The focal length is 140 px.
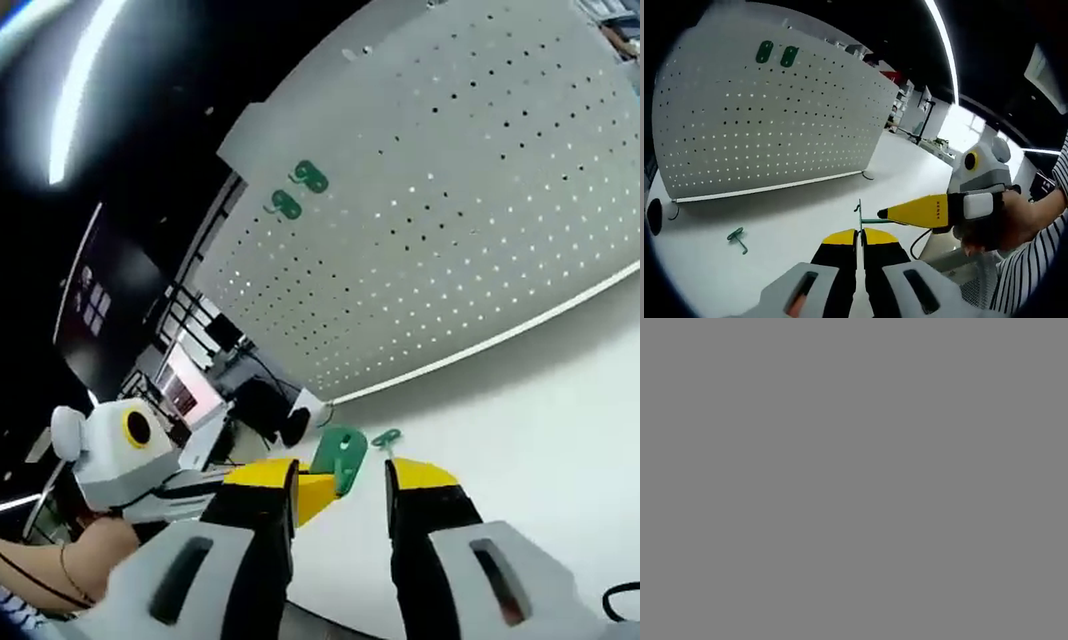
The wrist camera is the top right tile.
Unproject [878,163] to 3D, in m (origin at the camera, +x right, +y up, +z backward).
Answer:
(0.115, 0.000, -0.740)

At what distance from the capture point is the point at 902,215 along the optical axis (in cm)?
10.1

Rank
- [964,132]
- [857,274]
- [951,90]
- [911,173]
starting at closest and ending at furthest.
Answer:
[857,274] < [911,173] < [951,90] < [964,132]

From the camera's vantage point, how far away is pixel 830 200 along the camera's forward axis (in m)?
0.373

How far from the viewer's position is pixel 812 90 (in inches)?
10.36

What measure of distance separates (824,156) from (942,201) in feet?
1.136

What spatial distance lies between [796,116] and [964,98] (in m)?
5.424

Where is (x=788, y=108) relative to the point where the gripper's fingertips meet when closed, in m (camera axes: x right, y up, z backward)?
(-0.139, 0.163, -0.123)

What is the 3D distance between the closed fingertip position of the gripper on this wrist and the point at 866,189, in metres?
0.361

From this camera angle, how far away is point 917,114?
4.439m

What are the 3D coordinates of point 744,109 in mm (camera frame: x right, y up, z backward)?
(-207, 99, -183)

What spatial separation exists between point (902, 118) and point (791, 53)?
4949 millimetres

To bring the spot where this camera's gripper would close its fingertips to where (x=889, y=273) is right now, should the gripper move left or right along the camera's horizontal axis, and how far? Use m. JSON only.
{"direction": "right", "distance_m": 0.017}

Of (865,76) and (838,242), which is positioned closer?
(838,242)

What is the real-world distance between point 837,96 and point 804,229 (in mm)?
316

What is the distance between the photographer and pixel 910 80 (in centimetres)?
418.6

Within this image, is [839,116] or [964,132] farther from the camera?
[964,132]

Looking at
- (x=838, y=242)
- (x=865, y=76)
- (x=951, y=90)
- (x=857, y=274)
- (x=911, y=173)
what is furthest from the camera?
(x=951, y=90)

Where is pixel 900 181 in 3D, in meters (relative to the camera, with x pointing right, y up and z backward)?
(0.204, -0.084, -0.633)

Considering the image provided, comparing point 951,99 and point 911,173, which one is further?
point 951,99

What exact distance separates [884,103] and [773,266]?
53.7 centimetres

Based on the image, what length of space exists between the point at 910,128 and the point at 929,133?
0.898 m

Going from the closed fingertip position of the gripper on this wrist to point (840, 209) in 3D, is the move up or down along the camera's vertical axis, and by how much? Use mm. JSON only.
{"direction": "down", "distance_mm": 72}

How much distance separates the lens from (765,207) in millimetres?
263

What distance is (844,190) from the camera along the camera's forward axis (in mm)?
432

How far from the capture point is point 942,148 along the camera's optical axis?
3015 millimetres

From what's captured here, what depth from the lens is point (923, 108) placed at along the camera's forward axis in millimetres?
1906
